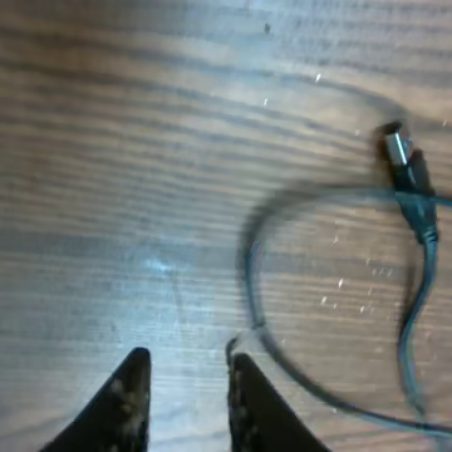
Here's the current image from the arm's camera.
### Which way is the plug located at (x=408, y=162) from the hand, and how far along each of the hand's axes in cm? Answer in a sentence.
Move the gripper 8.2 cm right, 2.6 cm up and 8.0 cm forward.

